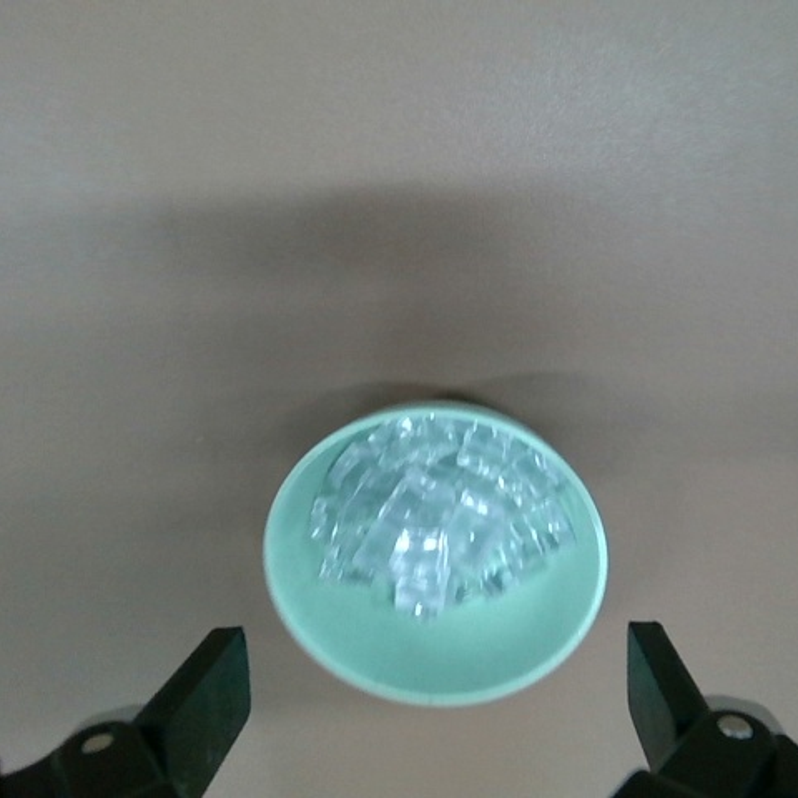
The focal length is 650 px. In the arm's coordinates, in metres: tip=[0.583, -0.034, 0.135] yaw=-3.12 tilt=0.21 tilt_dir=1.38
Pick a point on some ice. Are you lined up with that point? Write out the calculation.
Ice: at (436, 516)
Going straight down, the gripper lands at: (462, 466)
Error right in the image ≈ -0.012 m
Error up in the image ≈ -0.025 m
Image right, in the arm's axes = (cos(yaw), sin(yaw)) = (cos(-3.12), sin(-3.12)) = (-1.000, -0.022)
Image up, in the arm's axes = (-sin(yaw), cos(yaw)) = (0.022, -1.000)
Move = error right · image right + error up · image up = -0.012 · (-1.000, -0.022) + (-0.025) · (0.022, -1.000) = (0.011, 0.025) m
Target = tip + move = (0.583, -0.034) + (0.011, 0.025) = (0.594, -0.009) m
Length of the move = √(0.011² + 0.025²) = 0.027 m
Lined up (within 0.02 m)? 0.027 ≥ 0.02, so no
